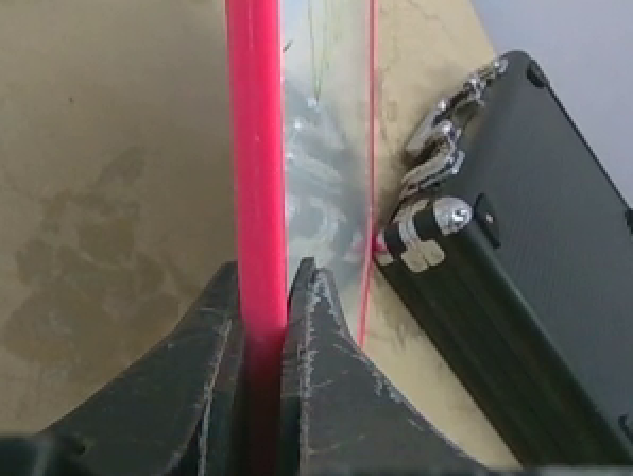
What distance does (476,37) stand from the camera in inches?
30.81

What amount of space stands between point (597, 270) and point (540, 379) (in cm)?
13.1

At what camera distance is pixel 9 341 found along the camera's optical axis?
274 millimetres

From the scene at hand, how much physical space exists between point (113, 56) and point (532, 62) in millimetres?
401

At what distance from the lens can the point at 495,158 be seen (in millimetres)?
511

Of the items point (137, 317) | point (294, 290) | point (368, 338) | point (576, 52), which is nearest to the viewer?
point (294, 290)

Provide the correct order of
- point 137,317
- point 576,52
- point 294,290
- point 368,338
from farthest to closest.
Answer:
point 576,52
point 368,338
point 137,317
point 294,290

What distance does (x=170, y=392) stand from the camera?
97 millimetres

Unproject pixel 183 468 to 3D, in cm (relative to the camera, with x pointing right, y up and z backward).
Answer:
(-1.2, -2.1, -7.8)

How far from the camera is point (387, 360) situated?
0.444m

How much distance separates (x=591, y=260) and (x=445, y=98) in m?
0.161

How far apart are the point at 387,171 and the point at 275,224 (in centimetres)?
42.2

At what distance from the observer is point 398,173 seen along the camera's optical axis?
1.755 feet

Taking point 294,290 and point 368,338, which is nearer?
point 294,290

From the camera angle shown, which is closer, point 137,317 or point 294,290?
point 294,290

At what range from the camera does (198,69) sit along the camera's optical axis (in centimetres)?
41.6

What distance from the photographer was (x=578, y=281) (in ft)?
1.735

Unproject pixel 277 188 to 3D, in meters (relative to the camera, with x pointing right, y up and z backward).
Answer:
(-0.005, 0.007, -0.107)

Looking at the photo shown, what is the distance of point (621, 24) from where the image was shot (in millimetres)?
787

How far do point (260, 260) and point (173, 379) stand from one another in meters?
0.019

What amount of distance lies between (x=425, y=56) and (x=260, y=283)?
580mm

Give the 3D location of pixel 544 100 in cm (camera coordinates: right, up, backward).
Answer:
(18.0, 10.9, -64.5)

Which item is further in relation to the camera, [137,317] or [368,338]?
[368,338]
